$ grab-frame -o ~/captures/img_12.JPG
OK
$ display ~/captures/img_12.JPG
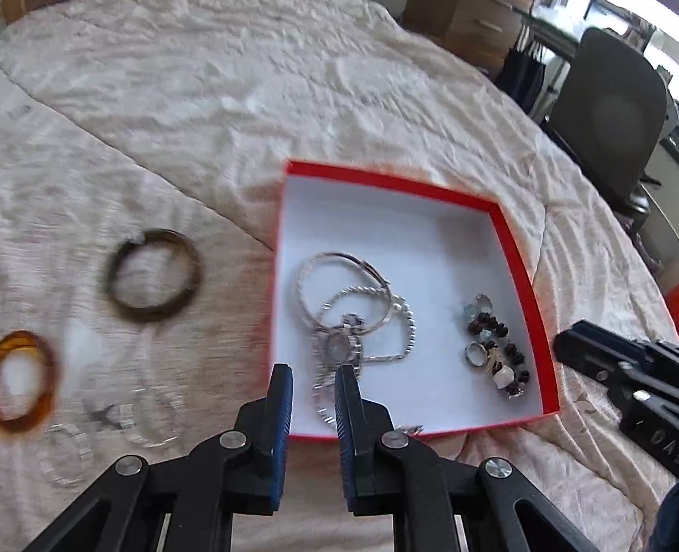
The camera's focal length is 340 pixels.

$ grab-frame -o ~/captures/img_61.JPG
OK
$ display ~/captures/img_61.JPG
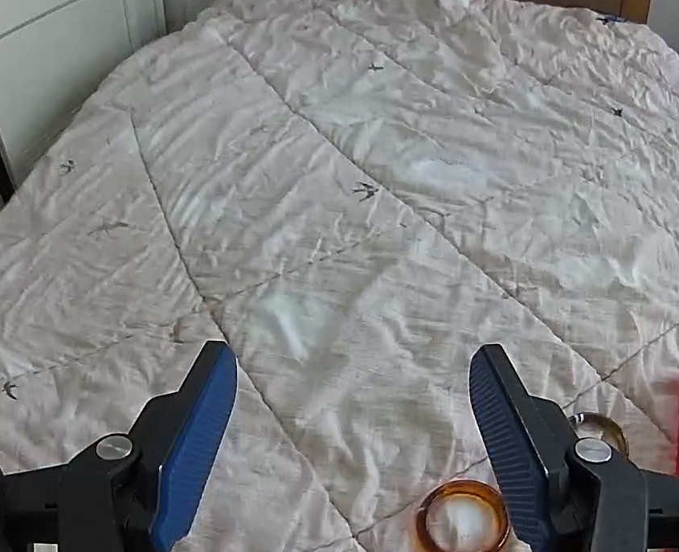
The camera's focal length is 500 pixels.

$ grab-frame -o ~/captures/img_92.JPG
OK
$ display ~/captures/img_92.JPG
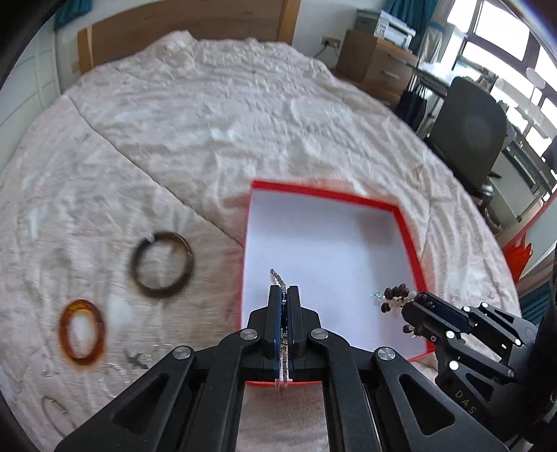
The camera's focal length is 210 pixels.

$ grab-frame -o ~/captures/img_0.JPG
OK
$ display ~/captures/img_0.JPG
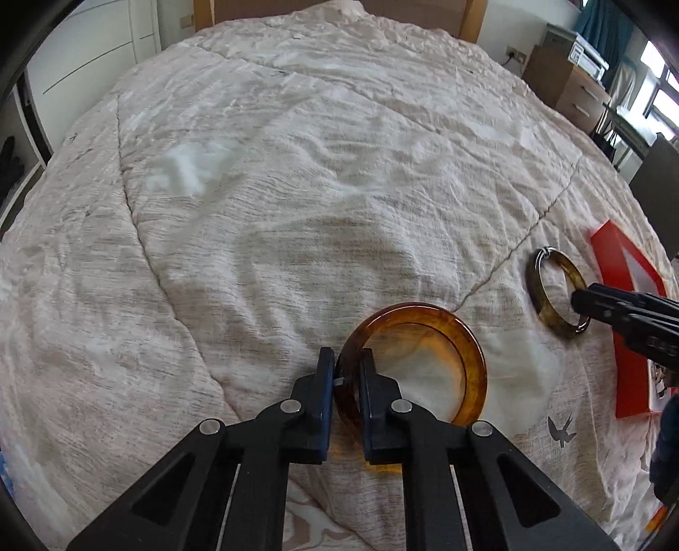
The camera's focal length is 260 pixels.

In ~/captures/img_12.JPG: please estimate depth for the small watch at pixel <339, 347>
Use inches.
around 8.6 inches
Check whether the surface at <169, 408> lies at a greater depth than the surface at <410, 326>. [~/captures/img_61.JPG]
no
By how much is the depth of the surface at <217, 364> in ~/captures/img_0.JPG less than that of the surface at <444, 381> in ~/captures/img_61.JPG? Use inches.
13.4 inches
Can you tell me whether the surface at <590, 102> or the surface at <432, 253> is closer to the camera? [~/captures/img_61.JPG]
the surface at <432, 253>
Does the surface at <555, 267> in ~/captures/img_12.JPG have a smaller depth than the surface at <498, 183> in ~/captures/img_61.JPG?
yes
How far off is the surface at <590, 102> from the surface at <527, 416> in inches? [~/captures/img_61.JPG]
around 39.3 inches
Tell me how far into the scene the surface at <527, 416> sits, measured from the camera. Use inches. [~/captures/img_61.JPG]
around 3.5 inches
